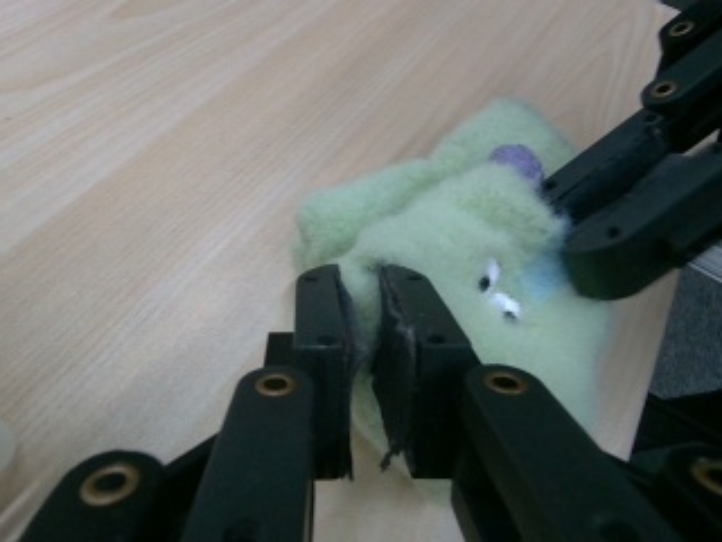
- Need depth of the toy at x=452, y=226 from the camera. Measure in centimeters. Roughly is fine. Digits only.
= 10
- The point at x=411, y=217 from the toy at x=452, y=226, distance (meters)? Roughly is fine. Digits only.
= 0.01
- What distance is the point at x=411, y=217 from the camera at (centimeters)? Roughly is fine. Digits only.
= 11
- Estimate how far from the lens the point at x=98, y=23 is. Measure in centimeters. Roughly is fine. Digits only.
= 20
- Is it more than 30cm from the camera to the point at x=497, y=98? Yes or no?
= no
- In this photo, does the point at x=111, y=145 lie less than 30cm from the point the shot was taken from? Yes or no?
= yes
